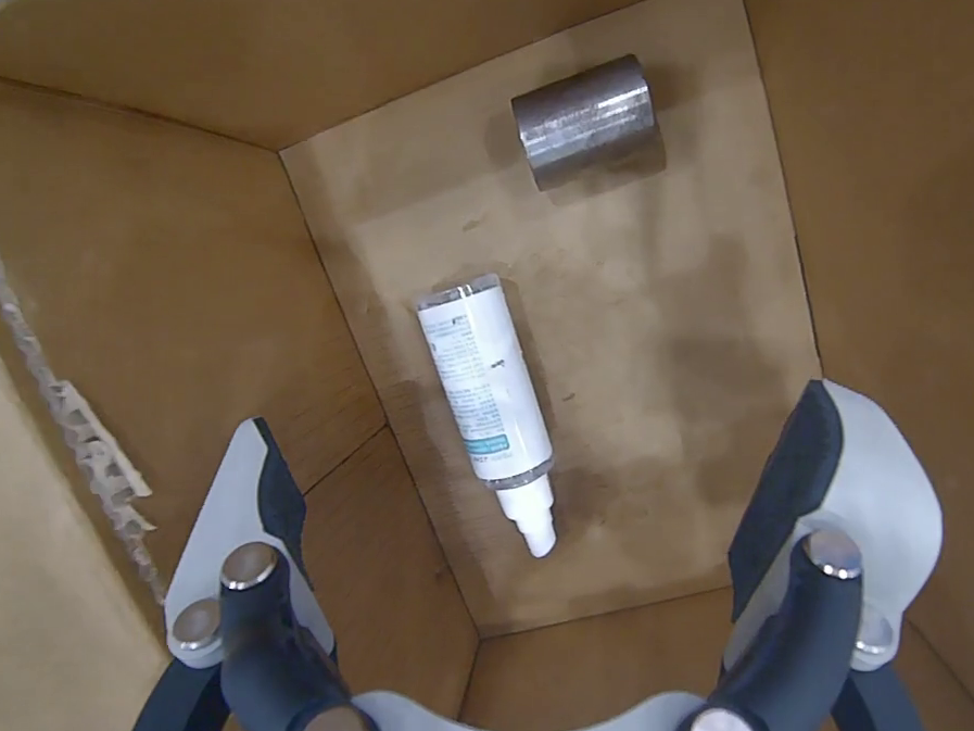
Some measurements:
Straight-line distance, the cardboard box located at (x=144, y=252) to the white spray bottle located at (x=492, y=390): 13.2cm.
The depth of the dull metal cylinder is 19.9cm.
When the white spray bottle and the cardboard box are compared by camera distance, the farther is the white spray bottle.
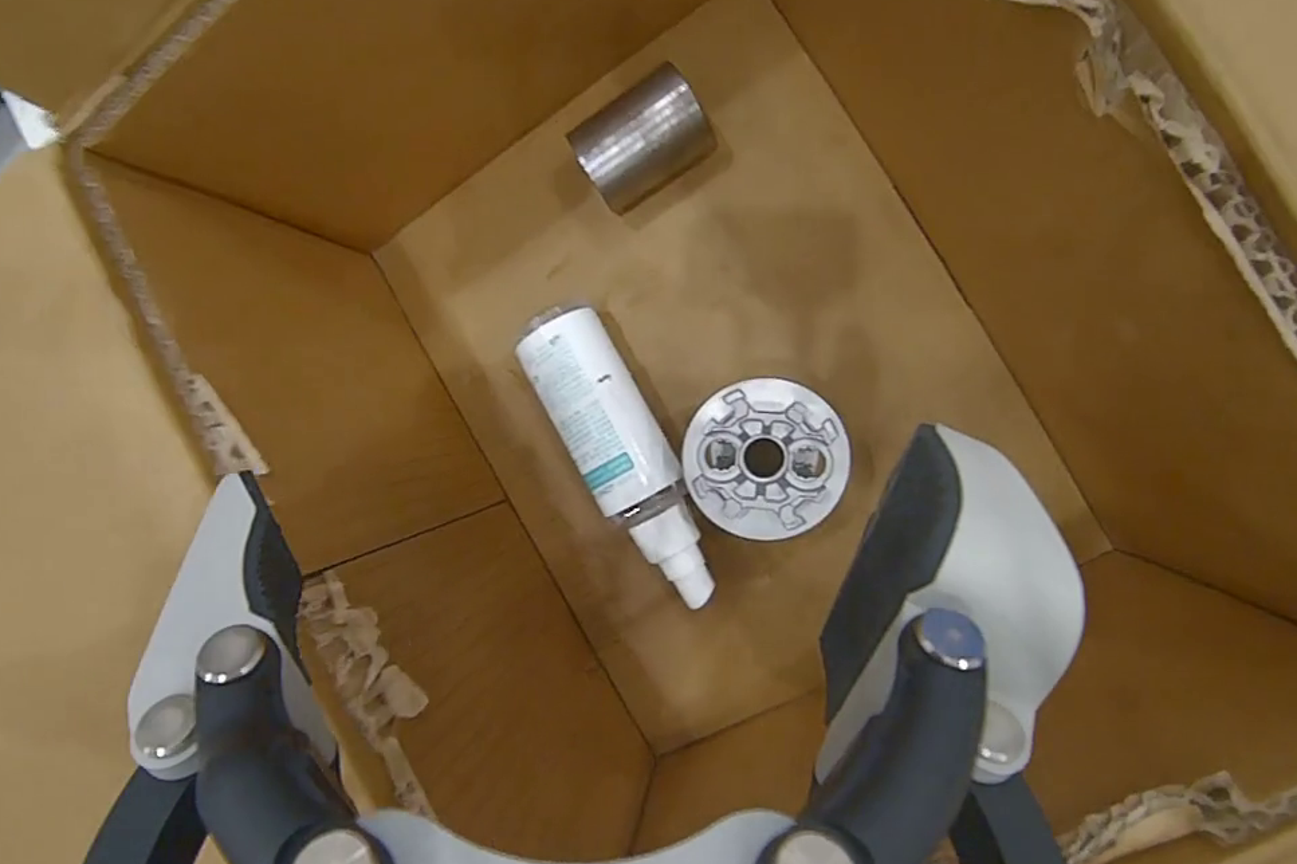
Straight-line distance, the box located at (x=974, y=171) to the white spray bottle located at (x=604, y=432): 15.9cm.
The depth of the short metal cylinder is 26.1cm.
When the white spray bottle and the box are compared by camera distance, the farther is the white spray bottle.
